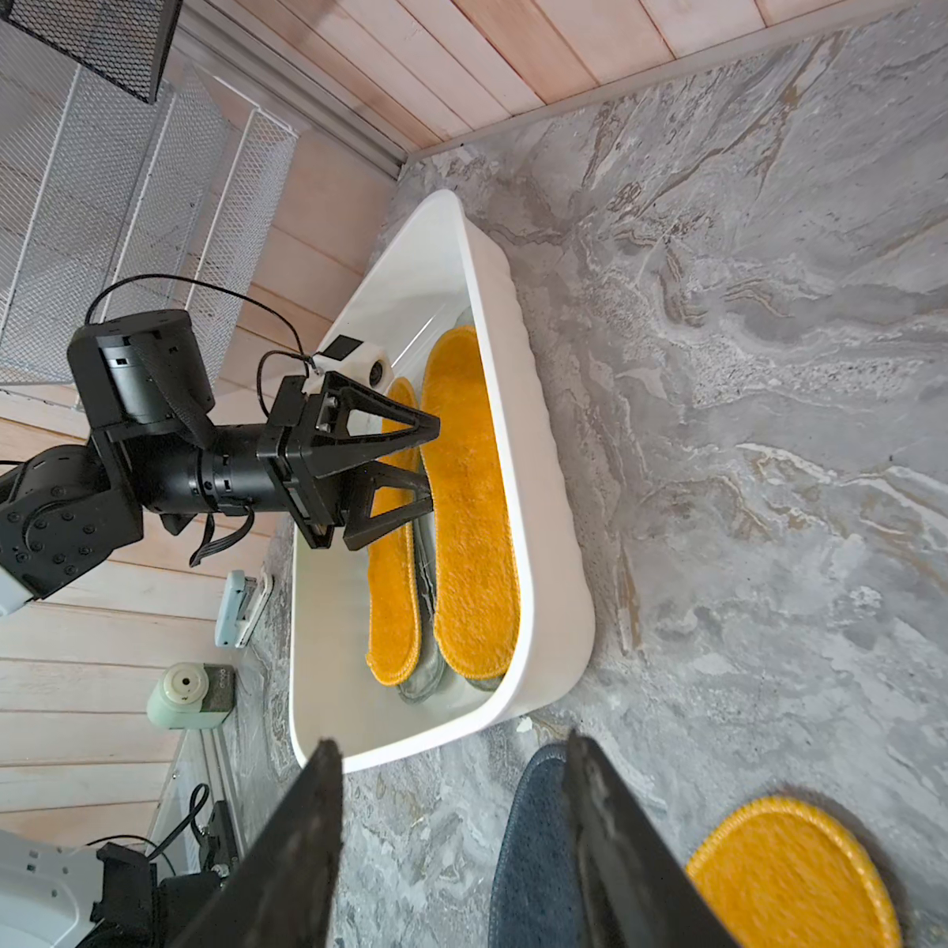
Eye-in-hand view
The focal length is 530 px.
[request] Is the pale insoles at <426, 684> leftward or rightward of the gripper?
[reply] My answer: left.
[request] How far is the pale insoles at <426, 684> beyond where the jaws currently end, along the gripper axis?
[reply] Approximately 19.7 centimetres.
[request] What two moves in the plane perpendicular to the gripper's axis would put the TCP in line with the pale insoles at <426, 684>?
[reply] Move the gripper 2.4 centimetres to the left and 19.4 centimetres down.
